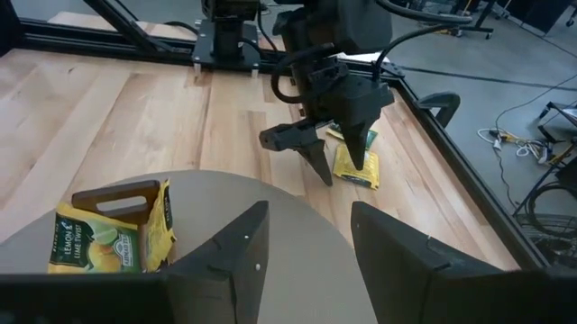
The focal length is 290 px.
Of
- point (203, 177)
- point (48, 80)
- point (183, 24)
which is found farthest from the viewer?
point (183, 24)

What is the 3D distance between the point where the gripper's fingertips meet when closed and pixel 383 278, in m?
0.04

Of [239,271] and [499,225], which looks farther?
[499,225]

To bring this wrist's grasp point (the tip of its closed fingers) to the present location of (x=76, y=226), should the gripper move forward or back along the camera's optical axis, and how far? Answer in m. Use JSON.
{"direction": "forward", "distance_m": 0.115}

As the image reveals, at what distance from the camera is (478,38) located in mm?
4049

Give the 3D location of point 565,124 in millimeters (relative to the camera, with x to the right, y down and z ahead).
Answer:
(2409, -338, 2495)

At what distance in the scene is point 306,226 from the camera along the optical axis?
0.34 m

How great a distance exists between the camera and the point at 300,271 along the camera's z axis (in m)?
0.30

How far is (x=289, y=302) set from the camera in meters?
0.27

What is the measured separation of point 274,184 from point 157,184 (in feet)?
0.50

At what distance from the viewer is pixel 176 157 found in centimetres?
38.0

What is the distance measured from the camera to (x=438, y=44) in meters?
3.56

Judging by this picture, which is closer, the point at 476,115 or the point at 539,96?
the point at 476,115

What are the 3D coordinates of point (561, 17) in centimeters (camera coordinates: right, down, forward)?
(446.3, -237.6, 471.9)

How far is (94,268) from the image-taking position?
218mm

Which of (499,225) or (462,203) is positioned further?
(462,203)

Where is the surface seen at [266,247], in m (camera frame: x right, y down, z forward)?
(-0.007, 0.028, 0.098)

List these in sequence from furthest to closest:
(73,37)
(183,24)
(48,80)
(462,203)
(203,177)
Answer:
(183,24), (73,37), (48,80), (462,203), (203,177)

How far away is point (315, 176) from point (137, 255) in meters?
0.23

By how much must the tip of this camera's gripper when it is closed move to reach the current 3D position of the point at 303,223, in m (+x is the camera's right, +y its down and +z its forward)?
(0.009, 0.051, 0.229)

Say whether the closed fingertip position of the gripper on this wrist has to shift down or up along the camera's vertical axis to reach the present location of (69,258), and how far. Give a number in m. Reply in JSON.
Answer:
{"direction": "down", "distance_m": 0.049}

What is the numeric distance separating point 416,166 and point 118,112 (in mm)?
457

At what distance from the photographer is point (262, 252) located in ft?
0.29

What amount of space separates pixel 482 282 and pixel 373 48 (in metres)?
0.26

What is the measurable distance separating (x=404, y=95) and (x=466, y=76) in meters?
2.98

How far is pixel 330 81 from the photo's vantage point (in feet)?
1.08

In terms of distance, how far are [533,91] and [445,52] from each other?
0.97 m
